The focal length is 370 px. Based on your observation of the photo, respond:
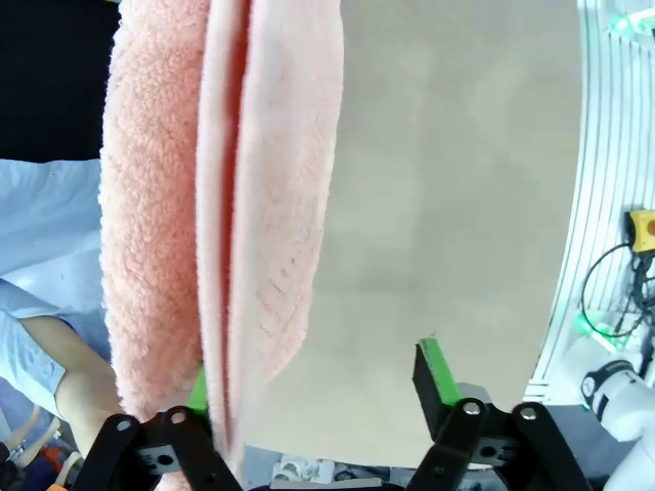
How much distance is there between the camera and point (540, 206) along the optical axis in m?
0.475

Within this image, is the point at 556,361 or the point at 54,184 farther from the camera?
the point at 556,361

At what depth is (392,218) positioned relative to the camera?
508 millimetres

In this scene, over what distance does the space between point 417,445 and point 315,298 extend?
34.2 cm

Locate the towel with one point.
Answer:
[235,205]

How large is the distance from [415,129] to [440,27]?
156 millimetres

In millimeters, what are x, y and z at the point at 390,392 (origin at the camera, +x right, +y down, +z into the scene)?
(107, 235, 578)

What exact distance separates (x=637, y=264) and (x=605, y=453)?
182.4 cm

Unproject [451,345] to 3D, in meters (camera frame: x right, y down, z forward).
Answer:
(0.197, 0.148, 0.544)

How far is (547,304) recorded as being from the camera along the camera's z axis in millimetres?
509

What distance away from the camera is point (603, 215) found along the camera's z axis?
59.0 centimetres

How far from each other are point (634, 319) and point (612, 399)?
0.254 m

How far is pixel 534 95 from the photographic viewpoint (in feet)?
1.435

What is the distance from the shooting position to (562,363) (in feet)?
2.188

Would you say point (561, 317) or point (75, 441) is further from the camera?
point (75, 441)

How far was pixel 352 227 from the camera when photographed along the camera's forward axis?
1.701 ft

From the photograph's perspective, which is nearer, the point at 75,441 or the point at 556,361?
the point at 556,361

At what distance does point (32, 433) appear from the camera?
203.7 cm
